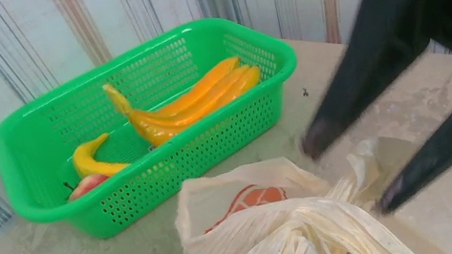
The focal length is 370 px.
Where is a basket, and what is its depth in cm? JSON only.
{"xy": [35, 141], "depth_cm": 51.9}
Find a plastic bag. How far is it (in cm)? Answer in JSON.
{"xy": [265, 227], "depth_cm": 9.9}
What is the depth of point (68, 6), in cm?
55.2
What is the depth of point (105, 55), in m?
0.622
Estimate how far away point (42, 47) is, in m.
0.532
